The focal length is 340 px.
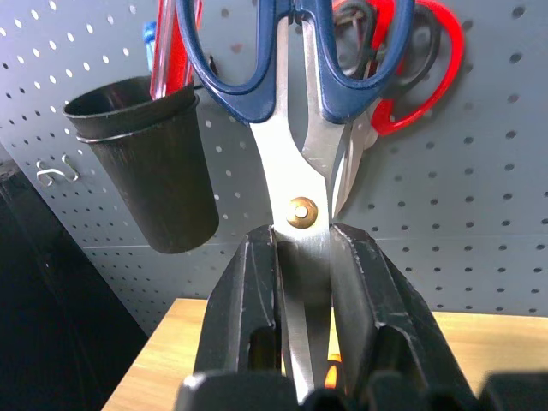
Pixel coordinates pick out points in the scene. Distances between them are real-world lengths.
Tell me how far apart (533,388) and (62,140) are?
426 millimetres

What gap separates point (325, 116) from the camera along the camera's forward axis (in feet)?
0.33

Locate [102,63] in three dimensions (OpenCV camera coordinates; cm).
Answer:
(-15.0, -12.7, 29.2)

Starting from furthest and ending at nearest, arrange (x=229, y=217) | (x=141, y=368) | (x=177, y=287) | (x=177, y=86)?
1. (x=177, y=287)
2. (x=141, y=368)
3. (x=229, y=217)
4. (x=177, y=86)

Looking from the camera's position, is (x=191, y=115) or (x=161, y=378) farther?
(x=161, y=378)

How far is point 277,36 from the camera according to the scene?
3.99 inches

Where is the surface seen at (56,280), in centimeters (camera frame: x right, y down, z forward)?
(-32.9, 11.0, 50.6)

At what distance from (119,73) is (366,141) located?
0.716ft

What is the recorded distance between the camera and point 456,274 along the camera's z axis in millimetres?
297

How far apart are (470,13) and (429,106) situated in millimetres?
54

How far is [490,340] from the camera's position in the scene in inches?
11.45

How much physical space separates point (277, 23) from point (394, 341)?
0.301ft

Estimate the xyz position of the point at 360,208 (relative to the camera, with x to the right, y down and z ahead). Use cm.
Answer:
(7.4, 0.0, 29.0)

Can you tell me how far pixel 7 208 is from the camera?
45.9 centimetres

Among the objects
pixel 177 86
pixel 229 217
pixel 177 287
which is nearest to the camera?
pixel 177 86

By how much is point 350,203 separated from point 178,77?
169mm

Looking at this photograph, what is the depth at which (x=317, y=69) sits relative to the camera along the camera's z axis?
9.9 cm

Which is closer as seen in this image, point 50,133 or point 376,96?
point 376,96

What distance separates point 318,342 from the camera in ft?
0.34

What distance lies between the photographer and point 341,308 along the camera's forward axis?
0.08 metres

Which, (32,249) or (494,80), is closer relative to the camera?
(494,80)

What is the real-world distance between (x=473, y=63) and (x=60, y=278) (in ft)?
1.90

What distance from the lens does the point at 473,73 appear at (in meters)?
0.20
